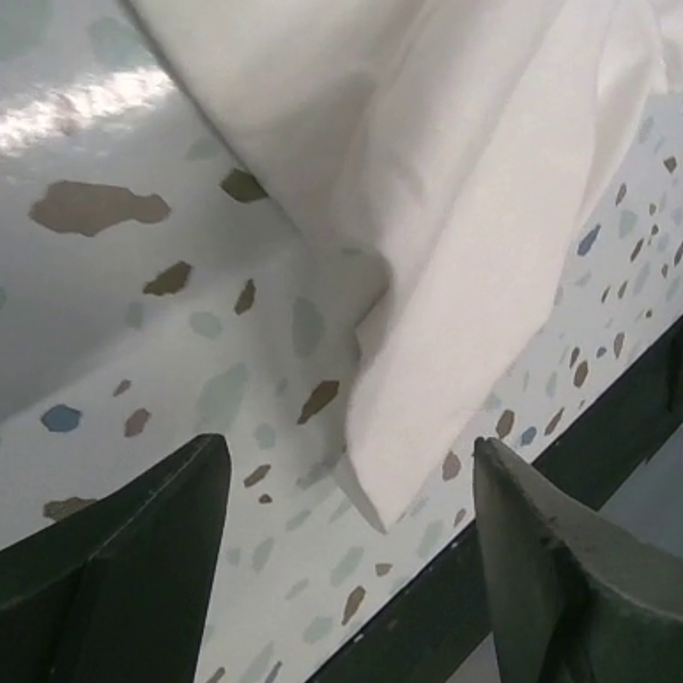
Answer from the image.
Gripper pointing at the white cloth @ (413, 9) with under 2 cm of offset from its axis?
No
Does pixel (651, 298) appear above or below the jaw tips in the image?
Above
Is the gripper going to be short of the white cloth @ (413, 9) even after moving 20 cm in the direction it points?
No
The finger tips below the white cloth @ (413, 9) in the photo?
Yes
